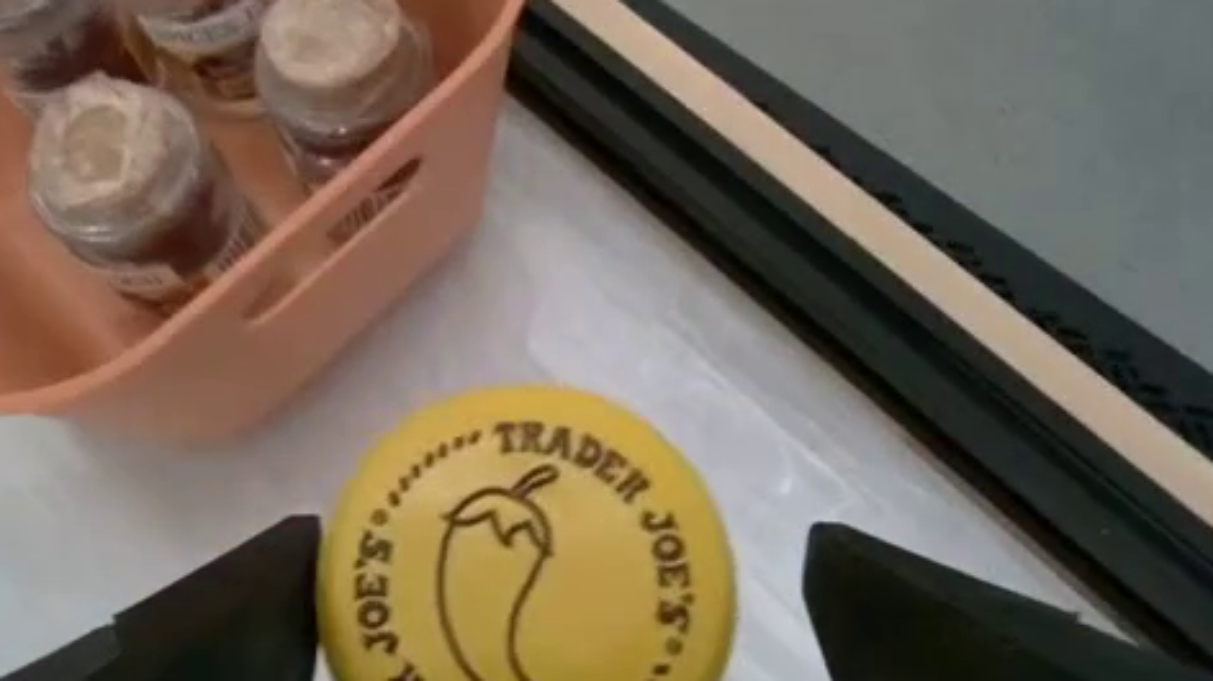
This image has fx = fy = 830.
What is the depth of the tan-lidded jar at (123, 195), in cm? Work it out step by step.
Actual size ~ 3.7 cm
Opposite edges: (63, 240), (200, 140)
Size in pixels = sqrt((200 - 63)**2 + (240 - 140)**2) = 170 px
Distance from the camera = focal length * actual size / size in pixels = 830 * 3.7 / 170 = 18.1 cm
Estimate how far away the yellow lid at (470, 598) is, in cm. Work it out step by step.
Actual size ~ 4.7 cm
Opposite edges: (319, 598), (733, 598)
Size in pixels = 733 - 319 = 414 px
Distance from the camera = focal length * actual size / size in pixels = 830 * 4.7 / 414 = 9.4 cm
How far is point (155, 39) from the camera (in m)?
0.217
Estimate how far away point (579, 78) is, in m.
0.231
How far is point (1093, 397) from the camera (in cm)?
19.2
